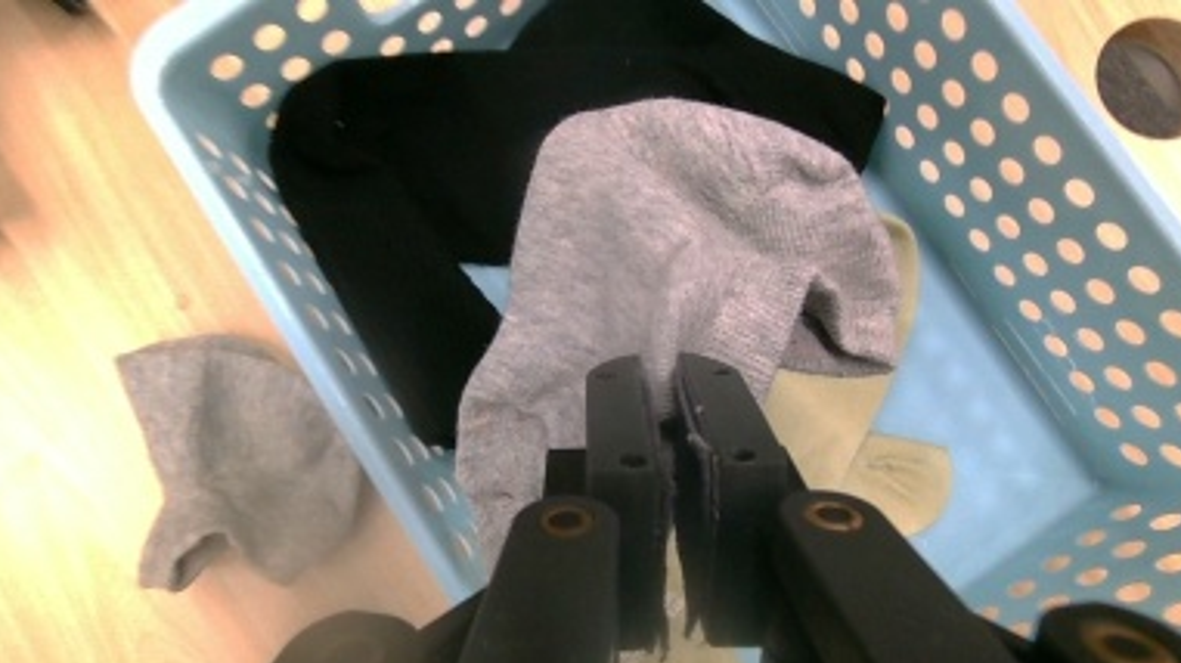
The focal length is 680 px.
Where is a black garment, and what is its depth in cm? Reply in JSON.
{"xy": [407, 134], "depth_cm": 25.0}
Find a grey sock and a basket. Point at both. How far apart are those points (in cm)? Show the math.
Grey sock: pixel (261, 478), depth ~ 24.1 cm
Basket: pixel (1074, 379), depth ~ 23.6 cm
Difference across the image ~ 29.1 cm
Depth difference = 24.1 - 23.6 = 0.5 cm
Straight-line distance = sqrt(difference across the image**2 + depth difference**2) = sqrt(29.1**2 + 0.5**2) = 29.1 cm
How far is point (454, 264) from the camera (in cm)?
24.7
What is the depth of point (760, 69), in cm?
24.4
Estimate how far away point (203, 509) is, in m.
0.222
